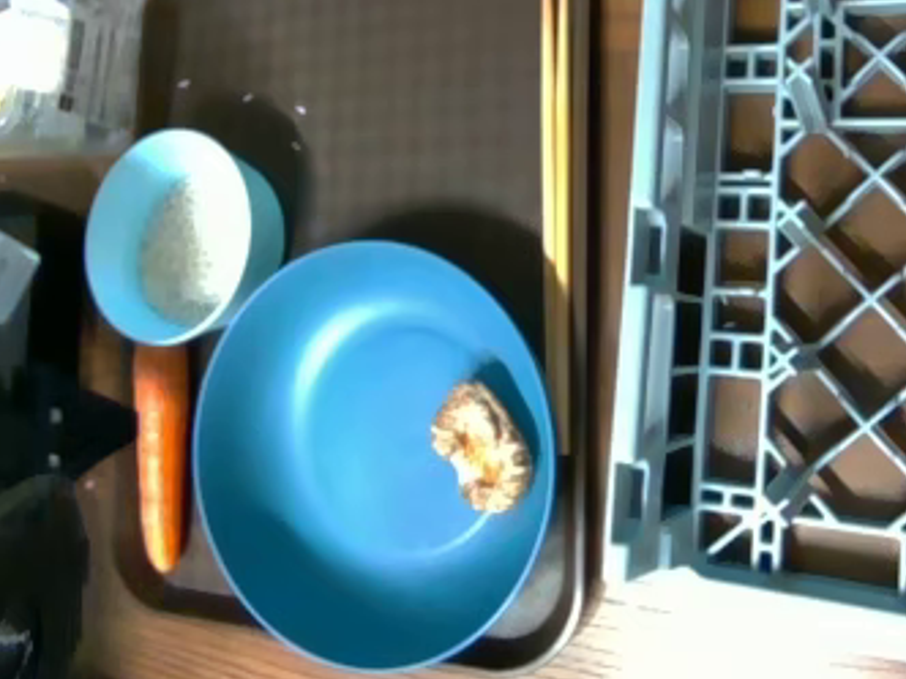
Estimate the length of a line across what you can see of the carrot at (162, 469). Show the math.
Actual size ≈ 12.7 cm
Edge pixels: (162, 347), (162, 571)
Apparent size = 571 - 347 = 224 px
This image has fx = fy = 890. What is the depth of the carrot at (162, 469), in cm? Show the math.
Distance = focal length × actual size / apparent size = 890 × 12.7 / 224 = 50.5 cm
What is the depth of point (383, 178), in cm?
49.2
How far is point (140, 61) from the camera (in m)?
0.564
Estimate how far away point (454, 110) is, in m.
0.481
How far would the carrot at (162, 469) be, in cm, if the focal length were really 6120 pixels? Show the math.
Distance = focal length × actual size / apparent size = 6120 × 12.7 / 224 = 347.0 cm
